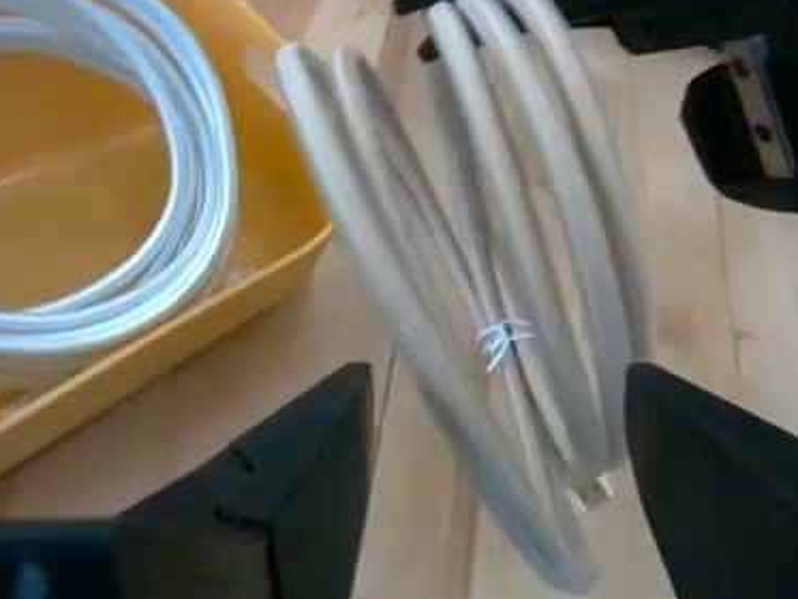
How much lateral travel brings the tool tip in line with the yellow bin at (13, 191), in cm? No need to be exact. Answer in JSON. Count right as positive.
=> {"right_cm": -20}
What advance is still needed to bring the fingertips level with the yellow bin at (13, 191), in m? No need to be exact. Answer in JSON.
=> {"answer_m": 0.20}
